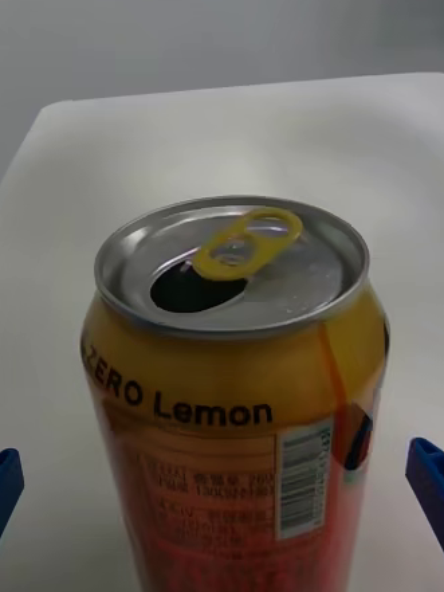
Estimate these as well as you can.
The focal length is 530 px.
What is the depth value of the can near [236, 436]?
about 3.5 inches

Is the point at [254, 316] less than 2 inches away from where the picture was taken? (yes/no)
no

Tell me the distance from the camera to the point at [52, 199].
about 18.2 inches

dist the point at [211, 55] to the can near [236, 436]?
about 65.8 inches

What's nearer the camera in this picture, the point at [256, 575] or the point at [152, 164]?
the point at [256, 575]

